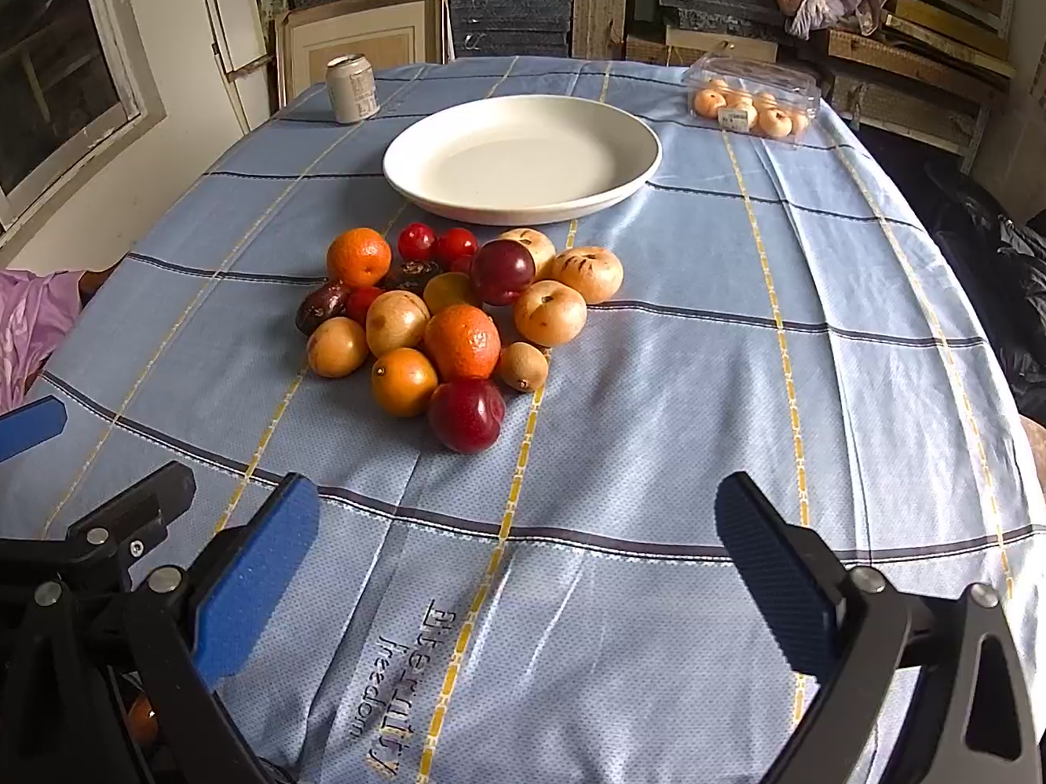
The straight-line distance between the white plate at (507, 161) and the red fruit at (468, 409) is 12.0 inches.
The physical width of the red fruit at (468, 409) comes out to 1.5 inches.
